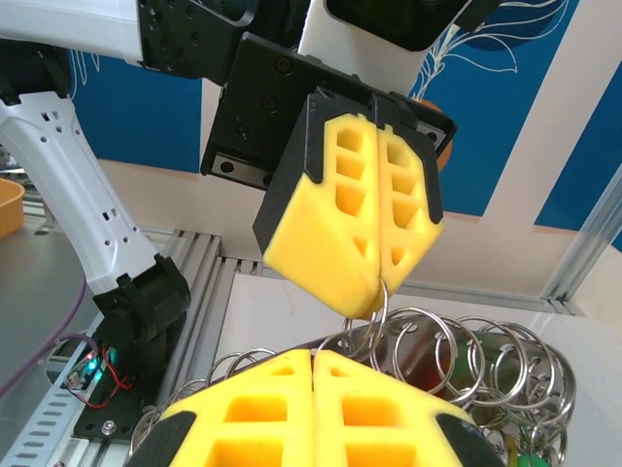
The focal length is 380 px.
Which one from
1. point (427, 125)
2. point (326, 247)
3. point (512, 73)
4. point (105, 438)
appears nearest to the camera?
point (326, 247)

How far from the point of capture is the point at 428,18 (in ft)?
0.41

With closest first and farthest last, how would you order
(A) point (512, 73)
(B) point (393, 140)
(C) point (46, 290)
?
(B) point (393, 140) → (C) point (46, 290) → (A) point (512, 73)

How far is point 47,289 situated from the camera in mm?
547

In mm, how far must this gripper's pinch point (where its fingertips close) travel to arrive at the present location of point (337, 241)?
33

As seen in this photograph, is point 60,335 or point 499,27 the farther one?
point 499,27

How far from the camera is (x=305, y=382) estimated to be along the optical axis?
74 millimetres

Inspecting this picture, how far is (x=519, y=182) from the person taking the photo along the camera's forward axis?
2.281 ft

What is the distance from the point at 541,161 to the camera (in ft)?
2.21

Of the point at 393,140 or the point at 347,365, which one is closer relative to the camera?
the point at 347,365

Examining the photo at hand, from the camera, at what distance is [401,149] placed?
13.0 centimetres

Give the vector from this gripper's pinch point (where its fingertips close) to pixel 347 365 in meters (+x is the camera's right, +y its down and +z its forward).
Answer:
(0.007, -0.005, -0.012)

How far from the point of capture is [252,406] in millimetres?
72

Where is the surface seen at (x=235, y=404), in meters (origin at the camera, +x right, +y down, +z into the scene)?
(-0.013, 0.031, 0.069)

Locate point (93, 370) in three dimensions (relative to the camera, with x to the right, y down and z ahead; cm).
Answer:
(-25.0, 15.9, 43.9)

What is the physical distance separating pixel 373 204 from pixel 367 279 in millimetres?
24

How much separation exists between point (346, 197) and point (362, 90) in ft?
0.17

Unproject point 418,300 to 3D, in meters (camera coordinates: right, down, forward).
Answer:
(0.197, 0.120, 0.689)

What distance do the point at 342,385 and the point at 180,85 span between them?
62.0 cm

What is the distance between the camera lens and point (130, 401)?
424 mm

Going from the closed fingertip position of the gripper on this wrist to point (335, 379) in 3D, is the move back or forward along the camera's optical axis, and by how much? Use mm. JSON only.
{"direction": "back", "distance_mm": 19}

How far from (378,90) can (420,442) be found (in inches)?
4.81

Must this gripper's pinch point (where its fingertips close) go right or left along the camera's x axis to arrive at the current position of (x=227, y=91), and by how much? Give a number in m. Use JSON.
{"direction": "left", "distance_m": 0.031}

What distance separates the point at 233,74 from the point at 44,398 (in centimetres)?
45.4

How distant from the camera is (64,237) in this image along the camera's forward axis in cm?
65.6

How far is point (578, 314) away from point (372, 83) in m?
0.83

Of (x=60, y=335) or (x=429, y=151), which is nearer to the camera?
(x=429, y=151)
